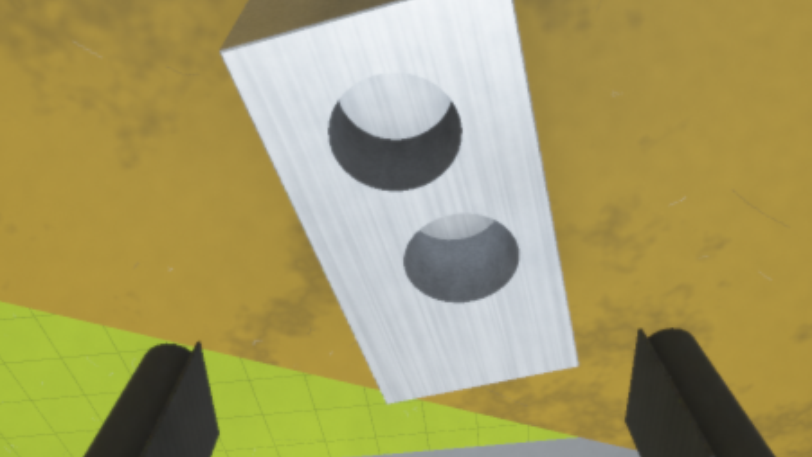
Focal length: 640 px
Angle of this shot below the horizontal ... 53°
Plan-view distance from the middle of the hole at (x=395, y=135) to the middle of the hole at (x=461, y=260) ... 0.041 metres
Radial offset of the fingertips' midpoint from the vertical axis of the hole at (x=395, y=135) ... 0.030 metres
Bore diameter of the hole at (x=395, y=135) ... 0.030 metres
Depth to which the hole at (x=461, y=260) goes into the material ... 0.028 metres
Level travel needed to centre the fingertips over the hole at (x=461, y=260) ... 0.014 metres
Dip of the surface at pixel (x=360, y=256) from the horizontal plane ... 0°
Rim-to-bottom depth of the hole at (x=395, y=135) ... 0.026 metres
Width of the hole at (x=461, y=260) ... 0.030 metres
